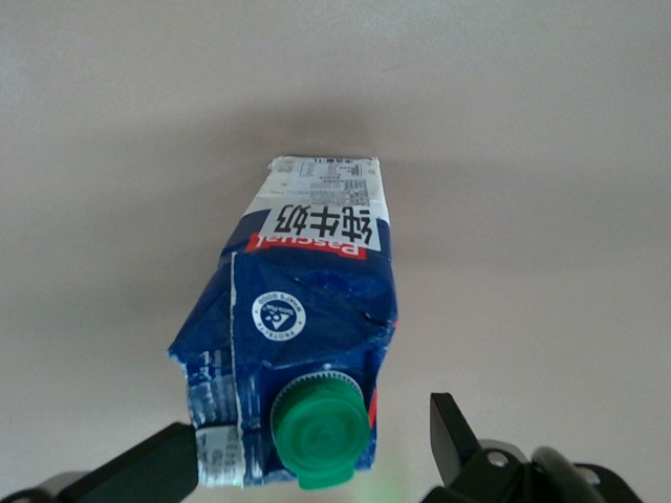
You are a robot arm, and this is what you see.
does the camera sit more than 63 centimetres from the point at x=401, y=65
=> No
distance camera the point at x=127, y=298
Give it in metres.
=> Roughly 0.348 metres
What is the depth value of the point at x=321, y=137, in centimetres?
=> Roughly 28.5 centimetres
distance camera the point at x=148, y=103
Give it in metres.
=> Roughly 0.277 metres
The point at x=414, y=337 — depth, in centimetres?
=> Roughly 35.8 centimetres
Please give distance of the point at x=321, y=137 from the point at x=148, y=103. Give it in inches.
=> Roughly 4.8 inches
